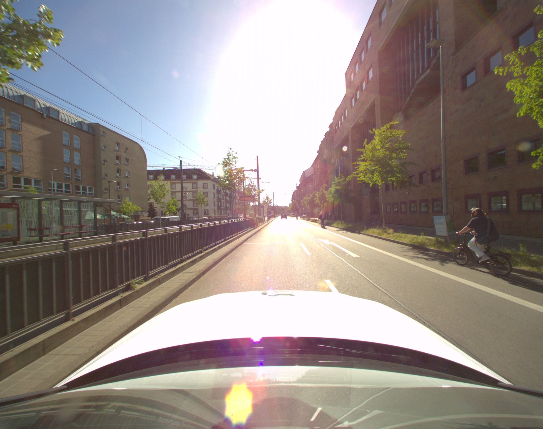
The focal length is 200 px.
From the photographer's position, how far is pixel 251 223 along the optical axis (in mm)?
18234

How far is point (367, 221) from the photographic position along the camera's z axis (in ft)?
84.8

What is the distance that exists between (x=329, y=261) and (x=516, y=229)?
868 centimetres

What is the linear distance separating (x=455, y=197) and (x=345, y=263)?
997cm

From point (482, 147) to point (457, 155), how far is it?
1453 millimetres

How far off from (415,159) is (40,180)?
46.3 m

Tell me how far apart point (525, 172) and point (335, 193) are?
16106 millimetres

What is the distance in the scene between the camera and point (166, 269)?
15.4ft

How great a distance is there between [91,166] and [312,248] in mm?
46128

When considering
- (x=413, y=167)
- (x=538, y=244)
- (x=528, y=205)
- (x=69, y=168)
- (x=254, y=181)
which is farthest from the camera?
(x=69, y=168)

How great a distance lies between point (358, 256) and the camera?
7184mm

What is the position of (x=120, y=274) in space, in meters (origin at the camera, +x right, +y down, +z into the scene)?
(-2.51, 0.99, 3.30)

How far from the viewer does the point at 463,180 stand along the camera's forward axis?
10945 mm

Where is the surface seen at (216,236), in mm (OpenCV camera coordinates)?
(-2383, 935, 8254)

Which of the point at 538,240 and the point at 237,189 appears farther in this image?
the point at 237,189

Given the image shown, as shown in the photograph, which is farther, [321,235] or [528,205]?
[321,235]

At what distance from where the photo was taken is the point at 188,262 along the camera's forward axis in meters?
5.42

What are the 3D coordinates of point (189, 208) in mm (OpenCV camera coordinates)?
(-30996, -1799, 73213)

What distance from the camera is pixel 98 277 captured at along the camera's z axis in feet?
9.44

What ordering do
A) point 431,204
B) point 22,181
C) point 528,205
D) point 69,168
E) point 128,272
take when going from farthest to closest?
point 69,168, point 22,181, point 431,204, point 528,205, point 128,272

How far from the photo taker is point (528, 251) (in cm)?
639

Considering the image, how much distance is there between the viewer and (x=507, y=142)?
874cm

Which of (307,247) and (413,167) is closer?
(307,247)
